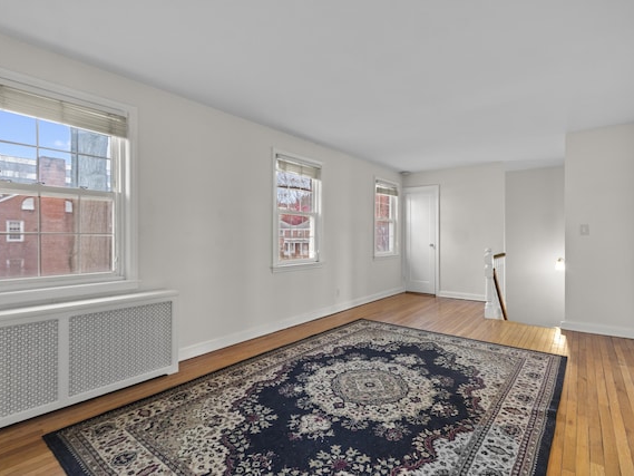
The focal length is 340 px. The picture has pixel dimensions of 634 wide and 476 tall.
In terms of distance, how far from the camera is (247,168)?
3.91 metres

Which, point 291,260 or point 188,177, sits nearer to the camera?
point 188,177

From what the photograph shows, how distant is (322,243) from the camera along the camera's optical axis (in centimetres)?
494

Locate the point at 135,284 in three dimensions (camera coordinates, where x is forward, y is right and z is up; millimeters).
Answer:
(2943, -1520, -393)

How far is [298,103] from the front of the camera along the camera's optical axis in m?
3.40

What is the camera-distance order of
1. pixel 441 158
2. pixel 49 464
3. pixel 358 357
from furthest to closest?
pixel 441 158 > pixel 358 357 > pixel 49 464

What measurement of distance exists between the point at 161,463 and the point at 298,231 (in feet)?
10.4

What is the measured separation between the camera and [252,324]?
395 centimetres

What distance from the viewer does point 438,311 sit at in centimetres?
516

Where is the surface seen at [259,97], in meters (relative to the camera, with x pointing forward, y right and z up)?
(3.28, -0.55, 1.33)

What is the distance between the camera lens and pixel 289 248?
4547 millimetres

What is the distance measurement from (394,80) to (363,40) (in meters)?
0.67

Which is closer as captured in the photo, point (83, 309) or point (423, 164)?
point (83, 309)

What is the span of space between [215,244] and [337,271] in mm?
2174

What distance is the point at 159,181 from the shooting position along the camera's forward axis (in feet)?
10.3

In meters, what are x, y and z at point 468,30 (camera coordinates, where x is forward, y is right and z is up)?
(2.12, 0.96, 1.31)

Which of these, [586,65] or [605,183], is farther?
[605,183]

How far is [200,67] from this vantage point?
8.94ft

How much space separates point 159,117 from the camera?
124 inches

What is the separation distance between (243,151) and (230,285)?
1498mm

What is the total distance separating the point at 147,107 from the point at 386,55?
2.08 m

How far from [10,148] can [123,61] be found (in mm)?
986

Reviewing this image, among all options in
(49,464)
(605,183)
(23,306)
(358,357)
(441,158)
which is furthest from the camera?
(441,158)
